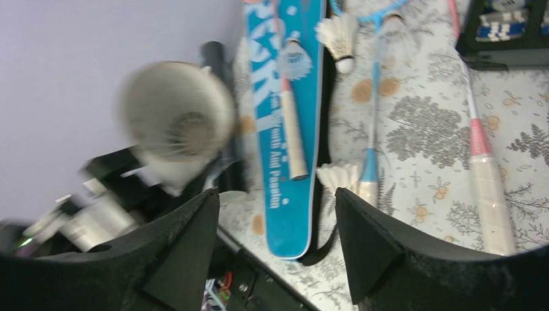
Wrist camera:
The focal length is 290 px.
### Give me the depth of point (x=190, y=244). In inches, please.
It's 4.1 in away.

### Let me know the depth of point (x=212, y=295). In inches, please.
The depth is 24.1 in.

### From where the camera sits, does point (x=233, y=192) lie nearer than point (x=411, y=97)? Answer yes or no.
no

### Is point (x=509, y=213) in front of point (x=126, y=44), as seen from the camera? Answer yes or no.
yes

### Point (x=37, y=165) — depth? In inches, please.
Looks like 23.9 in.

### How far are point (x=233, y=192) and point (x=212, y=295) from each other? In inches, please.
Roughly 9.3 in in a straight line.

